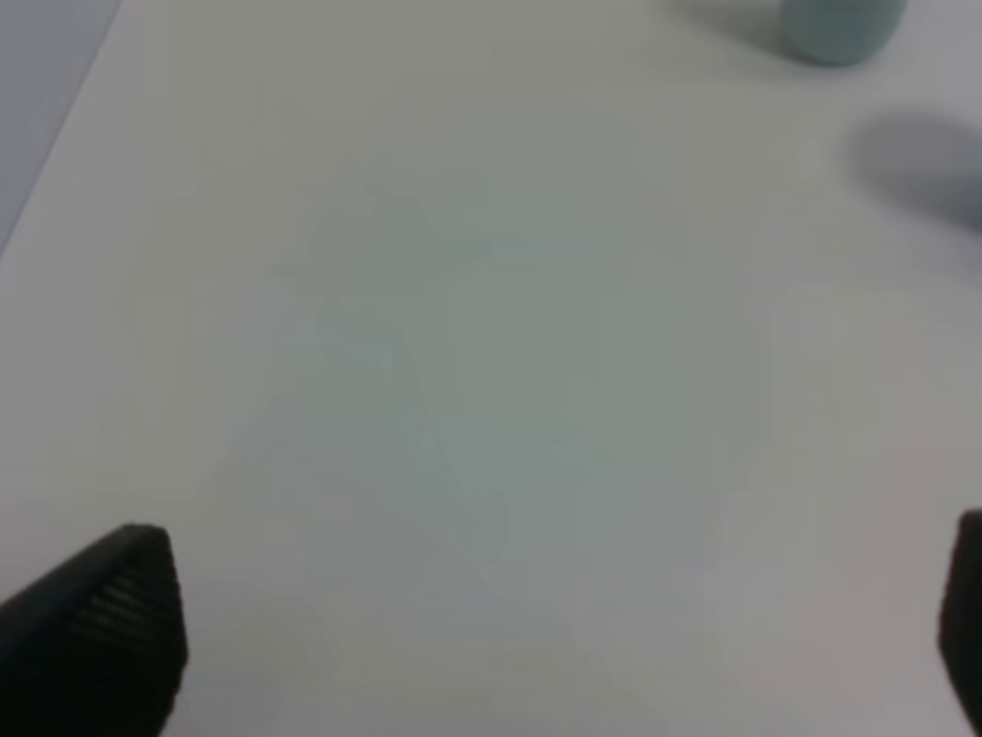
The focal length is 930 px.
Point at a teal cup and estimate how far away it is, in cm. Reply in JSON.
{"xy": [833, 31], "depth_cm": 48.5}
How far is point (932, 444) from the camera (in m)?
0.364
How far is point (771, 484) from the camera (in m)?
0.356
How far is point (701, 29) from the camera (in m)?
0.547
